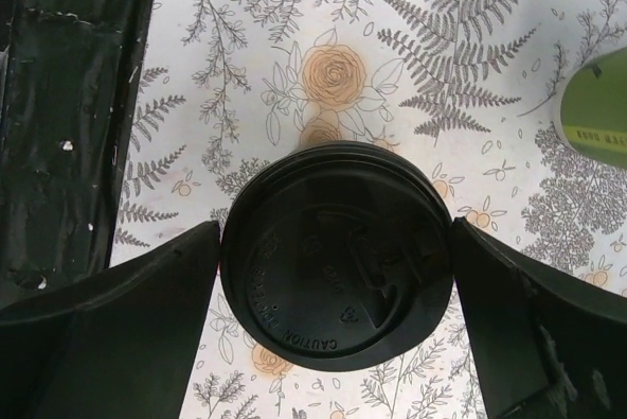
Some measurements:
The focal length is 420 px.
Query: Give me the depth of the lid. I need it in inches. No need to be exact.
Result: 6
